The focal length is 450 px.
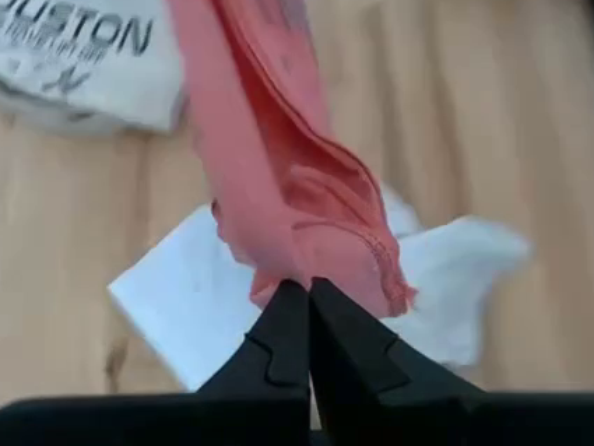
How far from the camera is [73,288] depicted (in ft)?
1.167

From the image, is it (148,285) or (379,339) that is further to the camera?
(148,285)

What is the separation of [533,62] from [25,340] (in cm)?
49.7

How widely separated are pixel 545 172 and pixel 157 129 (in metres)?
0.330

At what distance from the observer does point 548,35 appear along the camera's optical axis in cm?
43.0

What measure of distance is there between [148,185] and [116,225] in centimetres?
4.4

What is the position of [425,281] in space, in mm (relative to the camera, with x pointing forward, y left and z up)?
(321, -89, -41)

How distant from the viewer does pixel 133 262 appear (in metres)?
0.363

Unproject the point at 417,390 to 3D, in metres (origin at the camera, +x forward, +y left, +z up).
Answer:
(0.060, -0.016, -0.022)

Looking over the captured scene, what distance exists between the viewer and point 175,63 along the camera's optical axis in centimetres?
37.8

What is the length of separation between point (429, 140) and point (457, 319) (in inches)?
6.14

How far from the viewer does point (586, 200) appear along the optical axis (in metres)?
0.390

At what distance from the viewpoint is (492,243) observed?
0.331 m

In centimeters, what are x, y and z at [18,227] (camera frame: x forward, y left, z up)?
(36.7, 23.7, -0.4)

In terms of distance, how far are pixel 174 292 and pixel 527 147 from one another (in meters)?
0.322

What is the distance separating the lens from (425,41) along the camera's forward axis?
1.395 feet

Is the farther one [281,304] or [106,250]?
[106,250]

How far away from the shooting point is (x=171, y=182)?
382mm

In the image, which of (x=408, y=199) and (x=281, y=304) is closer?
(x=281, y=304)

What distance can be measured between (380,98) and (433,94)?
47 mm

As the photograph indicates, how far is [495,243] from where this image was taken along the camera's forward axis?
1.089 feet
